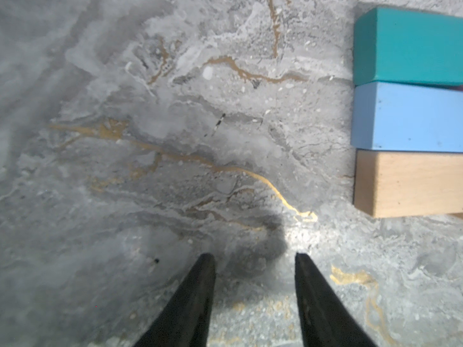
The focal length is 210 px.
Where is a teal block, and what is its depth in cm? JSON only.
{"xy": [414, 47], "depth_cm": 9.6}
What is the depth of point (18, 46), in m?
0.076
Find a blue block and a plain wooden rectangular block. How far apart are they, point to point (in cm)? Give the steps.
Blue block: at (405, 118), depth ≈ 9.8 cm
Plain wooden rectangular block: at (405, 183), depth ≈ 10.1 cm
Offset in the image plane ≈ 2.8 cm
Depth offset = 10.1 − 9.8 = 0.3 cm
Straight-line distance = √(offset in the image plane² + depth offset²) = √(2.8² + 0.3²) = 2.8 cm
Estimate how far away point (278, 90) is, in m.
0.099
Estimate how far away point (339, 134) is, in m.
0.108
